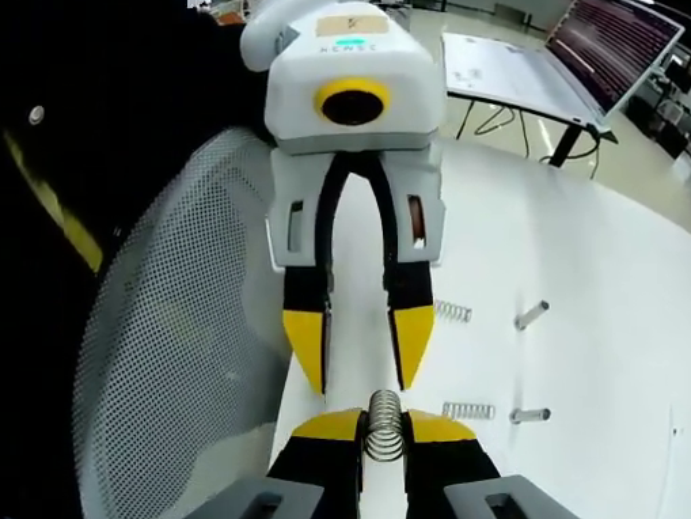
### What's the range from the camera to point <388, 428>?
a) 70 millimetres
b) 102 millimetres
b) 102 millimetres

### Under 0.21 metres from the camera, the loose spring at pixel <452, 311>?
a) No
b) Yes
a) No

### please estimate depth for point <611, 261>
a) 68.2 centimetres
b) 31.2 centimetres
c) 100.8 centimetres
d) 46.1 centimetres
b) 31.2 centimetres

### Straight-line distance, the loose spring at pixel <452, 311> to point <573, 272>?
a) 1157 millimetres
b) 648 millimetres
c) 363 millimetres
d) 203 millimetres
d) 203 millimetres

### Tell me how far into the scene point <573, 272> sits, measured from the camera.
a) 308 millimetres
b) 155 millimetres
a) 308 millimetres

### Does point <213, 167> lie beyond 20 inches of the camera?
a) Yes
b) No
b) No

